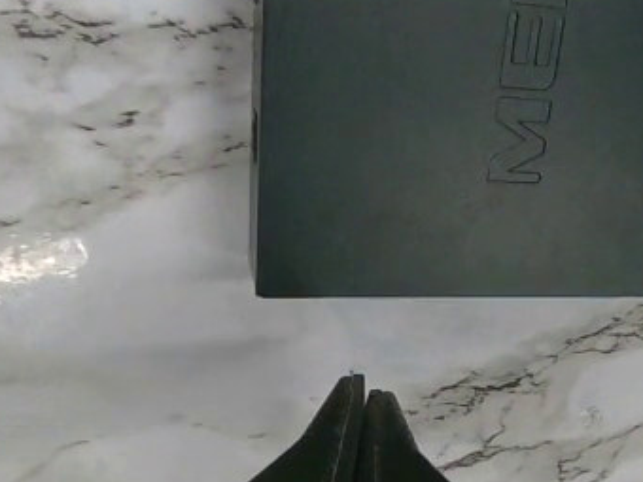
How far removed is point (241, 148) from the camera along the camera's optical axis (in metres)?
0.160

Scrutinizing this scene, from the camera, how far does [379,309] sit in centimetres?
17.6

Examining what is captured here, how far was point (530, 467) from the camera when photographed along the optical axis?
197 mm

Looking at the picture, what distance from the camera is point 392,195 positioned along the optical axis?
0.140m

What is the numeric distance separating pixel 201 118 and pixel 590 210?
0.266ft

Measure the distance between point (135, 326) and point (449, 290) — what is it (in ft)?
0.232

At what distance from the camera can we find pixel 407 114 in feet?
0.444

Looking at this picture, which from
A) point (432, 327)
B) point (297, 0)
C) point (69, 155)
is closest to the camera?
point (297, 0)

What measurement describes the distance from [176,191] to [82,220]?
2.0 cm

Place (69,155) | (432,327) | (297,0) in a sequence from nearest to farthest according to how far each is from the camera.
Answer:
(297,0)
(69,155)
(432,327)

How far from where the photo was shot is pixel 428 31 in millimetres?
132

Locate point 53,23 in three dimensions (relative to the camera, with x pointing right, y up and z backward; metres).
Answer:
(-0.050, 0.040, -0.149)

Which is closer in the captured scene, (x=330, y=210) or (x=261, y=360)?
(x=330, y=210)

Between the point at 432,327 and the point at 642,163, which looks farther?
the point at 432,327

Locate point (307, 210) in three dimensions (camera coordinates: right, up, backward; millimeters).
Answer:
(-2, 5, -141)

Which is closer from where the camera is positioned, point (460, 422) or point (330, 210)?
point (330, 210)

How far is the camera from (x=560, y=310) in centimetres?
18.3

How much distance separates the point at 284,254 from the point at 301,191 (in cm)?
1.3

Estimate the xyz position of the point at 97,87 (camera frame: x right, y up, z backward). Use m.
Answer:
(-0.043, 0.029, -0.153)

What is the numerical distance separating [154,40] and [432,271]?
7.0cm

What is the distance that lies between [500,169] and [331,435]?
6.0cm

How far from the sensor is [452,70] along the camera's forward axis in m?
0.134

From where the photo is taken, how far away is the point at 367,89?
5.27 inches
